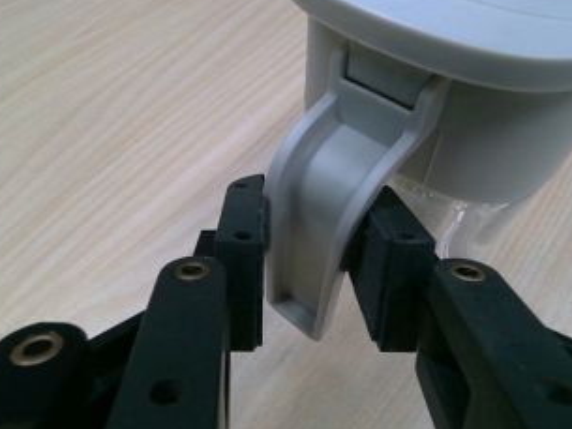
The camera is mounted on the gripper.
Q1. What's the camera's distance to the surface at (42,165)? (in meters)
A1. 0.203

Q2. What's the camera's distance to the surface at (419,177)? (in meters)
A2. 0.107

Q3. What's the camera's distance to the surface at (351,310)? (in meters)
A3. 0.157

